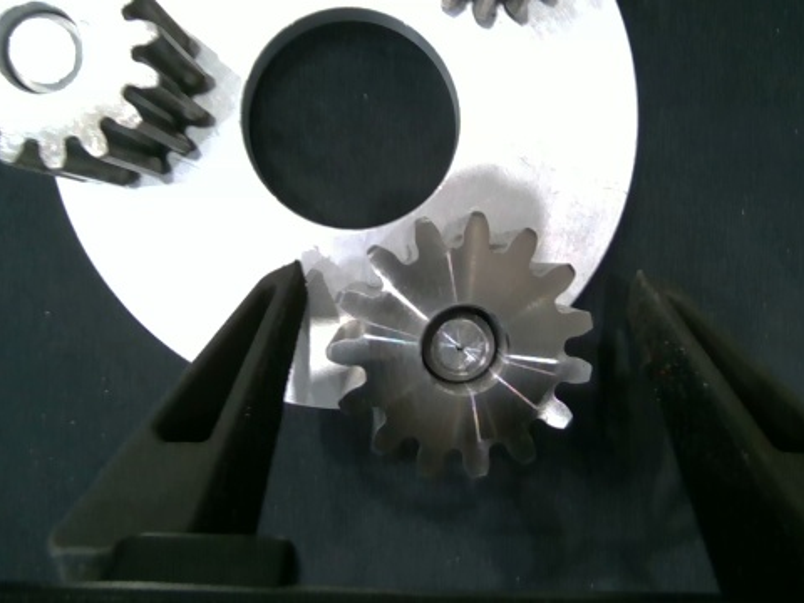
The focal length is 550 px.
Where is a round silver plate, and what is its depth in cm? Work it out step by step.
Position in the image: (185, 240)
Edges: (64, 203), (623, 203)
Size in the image = 623 - 64 = 559 px
Actual size: about 13.0 cm
Depth = focal length * actual size / size in the image = 550 * 13.0 / 559 = 12.8 cm
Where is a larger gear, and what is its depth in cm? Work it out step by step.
Position in the image: (461, 329)
Edges: (330, 345), (563, 345)
Size in the image = 563 - 330 = 233 px
Actual size: about 4.6 cm
Depth = focal length * actual size / size in the image = 550 * 4.6 / 233 = 10.9 cm
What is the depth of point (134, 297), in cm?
12.6
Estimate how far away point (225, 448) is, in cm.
7.6
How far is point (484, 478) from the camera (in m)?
0.142
